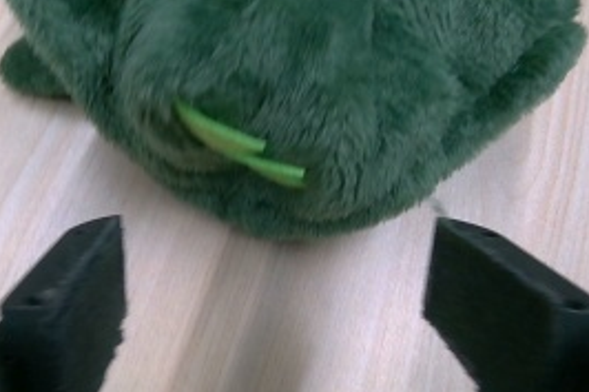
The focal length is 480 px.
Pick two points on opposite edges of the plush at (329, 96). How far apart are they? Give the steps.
Real size ≈ 15.3 cm
Endpoints: (45, 96), (545, 96)
Size in the image = 545 − 45 = 500 px
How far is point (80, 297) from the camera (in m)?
0.074
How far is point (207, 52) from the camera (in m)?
0.107
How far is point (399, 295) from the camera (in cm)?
15.3
